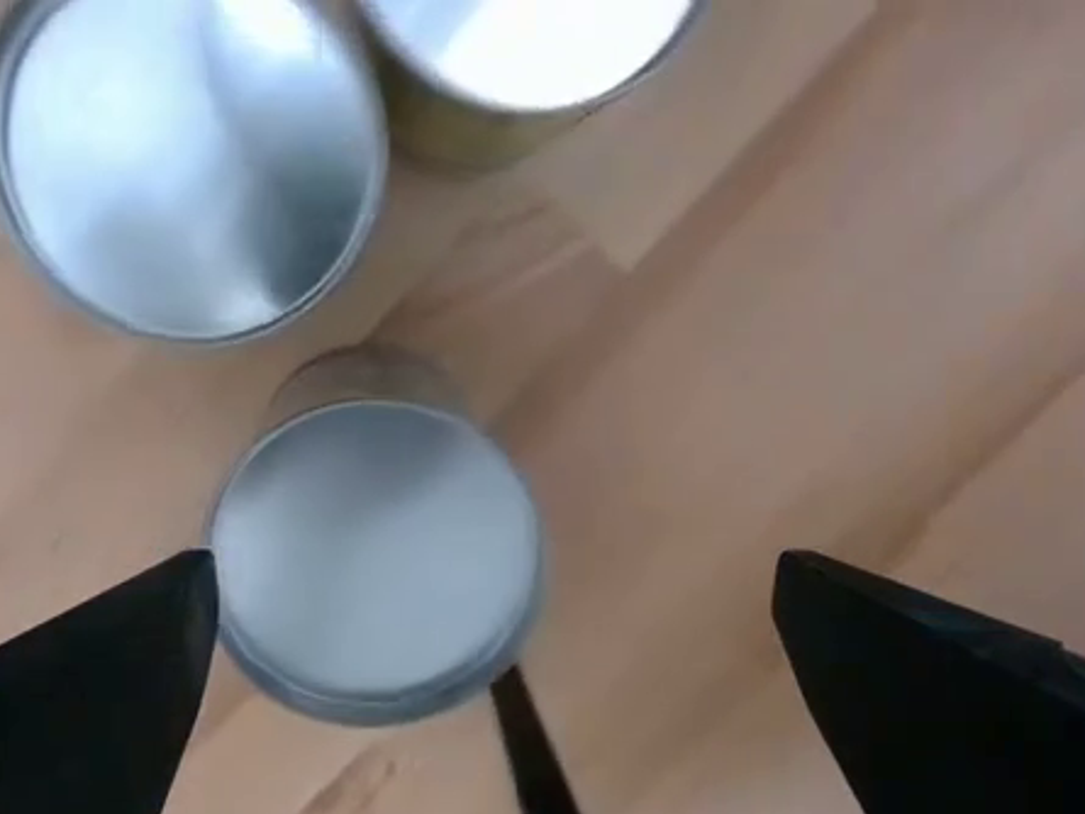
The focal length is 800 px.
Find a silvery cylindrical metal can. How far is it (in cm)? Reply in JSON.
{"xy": [376, 525], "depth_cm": 14.8}
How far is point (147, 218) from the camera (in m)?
0.131
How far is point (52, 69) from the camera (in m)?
0.124
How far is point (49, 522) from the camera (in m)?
0.240
